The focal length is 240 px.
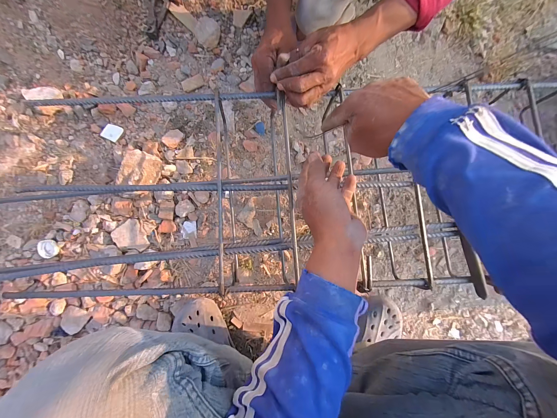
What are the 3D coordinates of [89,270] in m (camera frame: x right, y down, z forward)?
(-0.402, 0.130, 0.502)

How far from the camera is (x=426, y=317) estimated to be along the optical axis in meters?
0.57

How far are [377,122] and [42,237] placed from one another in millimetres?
671

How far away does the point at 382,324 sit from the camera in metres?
0.51

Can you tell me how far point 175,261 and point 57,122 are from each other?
397 mm

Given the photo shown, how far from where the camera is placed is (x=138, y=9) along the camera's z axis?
529 millimetres

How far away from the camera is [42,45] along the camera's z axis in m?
0.52

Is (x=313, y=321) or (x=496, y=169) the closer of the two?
(x=496, y=169)

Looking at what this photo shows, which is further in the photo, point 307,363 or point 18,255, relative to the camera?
point 18,255

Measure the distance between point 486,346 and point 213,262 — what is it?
18.37 inches

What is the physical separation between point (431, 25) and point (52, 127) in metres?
0.93

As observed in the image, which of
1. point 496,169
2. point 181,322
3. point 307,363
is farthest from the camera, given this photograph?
point 181,322

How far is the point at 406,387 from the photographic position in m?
0.30

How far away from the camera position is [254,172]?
0.55 metres

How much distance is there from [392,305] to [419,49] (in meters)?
0.64

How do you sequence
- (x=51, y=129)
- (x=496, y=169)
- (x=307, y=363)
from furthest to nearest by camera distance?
(x=51, y=129) > (x=307, y=363) > (x=496, y=169)

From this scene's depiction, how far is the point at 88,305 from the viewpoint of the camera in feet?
1.64

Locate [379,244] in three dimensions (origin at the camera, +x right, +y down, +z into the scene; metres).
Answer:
(0.244, 0.085, 0.568)

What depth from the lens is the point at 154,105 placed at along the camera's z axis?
1.759 feet

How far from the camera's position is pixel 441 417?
233 millimetres

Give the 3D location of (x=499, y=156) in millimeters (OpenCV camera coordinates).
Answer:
(164, -39, 176)

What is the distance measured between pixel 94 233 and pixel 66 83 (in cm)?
33.9

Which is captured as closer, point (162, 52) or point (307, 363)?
point (307, 363)
